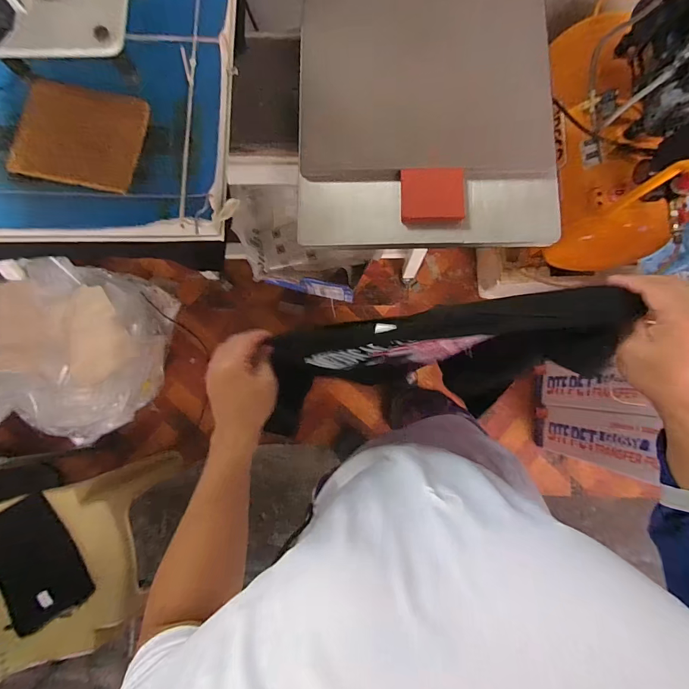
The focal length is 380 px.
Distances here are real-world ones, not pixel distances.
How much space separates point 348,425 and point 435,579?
1.229 meters

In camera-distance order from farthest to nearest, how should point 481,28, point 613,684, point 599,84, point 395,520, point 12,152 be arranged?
point 599,84 > point 481,28 > point 12,152 > point 395,520 > point 613,684

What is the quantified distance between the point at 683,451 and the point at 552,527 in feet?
0.538

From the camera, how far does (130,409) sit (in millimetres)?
1292

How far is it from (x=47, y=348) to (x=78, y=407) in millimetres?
296

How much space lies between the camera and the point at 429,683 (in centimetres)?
18.4

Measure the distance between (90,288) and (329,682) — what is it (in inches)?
49.13

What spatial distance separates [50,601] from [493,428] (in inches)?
57.24

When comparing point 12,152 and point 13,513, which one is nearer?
point 12,152

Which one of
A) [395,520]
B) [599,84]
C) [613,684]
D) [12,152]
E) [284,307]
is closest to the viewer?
[613,684]

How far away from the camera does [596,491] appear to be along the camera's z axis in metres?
1.379

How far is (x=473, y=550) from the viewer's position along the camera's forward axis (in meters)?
0.262

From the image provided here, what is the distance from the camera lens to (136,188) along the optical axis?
0.529 metres

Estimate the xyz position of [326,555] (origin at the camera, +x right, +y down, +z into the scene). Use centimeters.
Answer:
(-1.3, 16.2, 28.8)

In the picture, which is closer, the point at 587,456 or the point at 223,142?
the point at 223,142

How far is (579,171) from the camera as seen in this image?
3.333 feet

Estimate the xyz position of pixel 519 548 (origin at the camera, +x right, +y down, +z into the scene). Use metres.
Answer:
(0.120, 0.140, 0.257)

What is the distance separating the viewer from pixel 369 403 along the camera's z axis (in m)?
1.450

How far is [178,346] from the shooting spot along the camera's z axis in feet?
5.156

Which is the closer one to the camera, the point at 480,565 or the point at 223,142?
the point at 480,565

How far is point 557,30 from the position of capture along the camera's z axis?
1115 millimetres

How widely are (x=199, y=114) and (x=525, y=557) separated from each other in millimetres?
649

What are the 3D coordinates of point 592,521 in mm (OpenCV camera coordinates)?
(921, 656, 1391)
